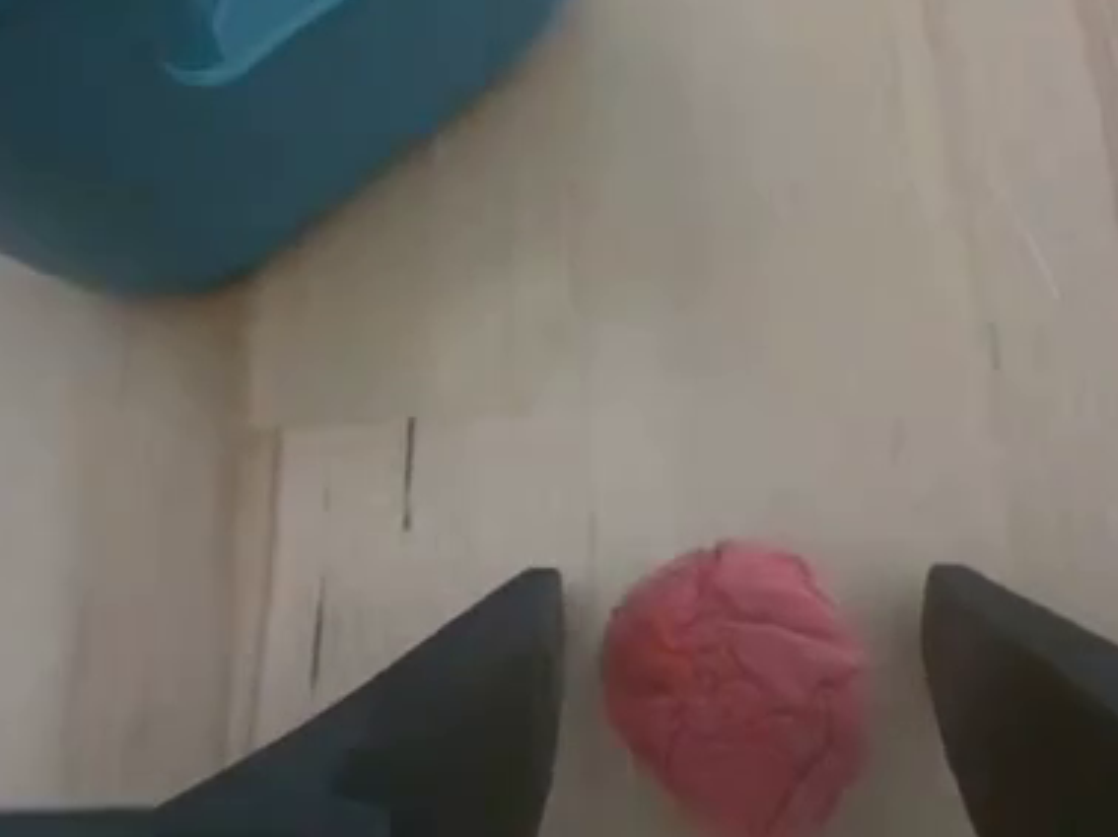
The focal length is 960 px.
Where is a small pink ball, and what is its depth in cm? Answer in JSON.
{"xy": [734, 696], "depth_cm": 9.2}
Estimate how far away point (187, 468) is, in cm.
11.5
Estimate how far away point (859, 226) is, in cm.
12.2
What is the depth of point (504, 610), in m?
0.092
